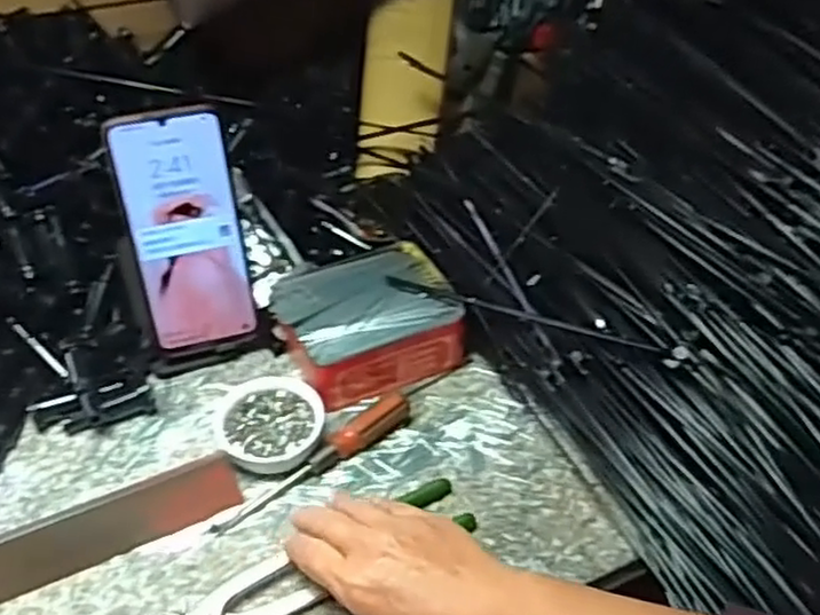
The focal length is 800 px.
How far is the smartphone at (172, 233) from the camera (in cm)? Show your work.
Edges: (157, 113), (216, 350)
Physical size across the view ~ 17.2 cm
Size in the image = sqrt((216 - 157)**2 + (350 - 113)**2) = 244 px
Depth = focal length * physical size / size in the image = 800 * 17.2 / 244 = 56.4 cm
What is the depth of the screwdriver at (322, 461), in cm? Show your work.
Edges: (211, 531), (408, 401)
Physical size across the view ~ 15.7 cm
Size in the image = sqrt((408 - 211)**2 + (531 - 401)**2) = 236 px
Depth = focal length * physical size / size in the image = 800 * 15.7 / 236 = 53.2 cm
